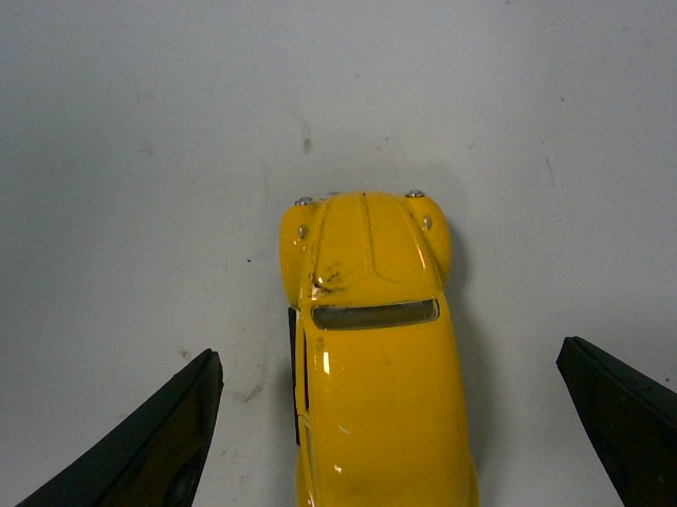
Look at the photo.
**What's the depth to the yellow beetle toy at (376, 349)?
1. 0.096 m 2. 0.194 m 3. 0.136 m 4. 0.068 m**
1

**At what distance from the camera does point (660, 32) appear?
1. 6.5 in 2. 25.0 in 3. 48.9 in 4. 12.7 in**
1

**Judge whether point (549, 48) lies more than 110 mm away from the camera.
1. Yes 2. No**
1

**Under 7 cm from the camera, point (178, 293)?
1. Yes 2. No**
2

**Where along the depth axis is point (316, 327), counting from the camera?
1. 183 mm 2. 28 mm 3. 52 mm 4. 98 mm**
4

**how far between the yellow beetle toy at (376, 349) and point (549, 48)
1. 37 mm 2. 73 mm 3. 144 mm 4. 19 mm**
3

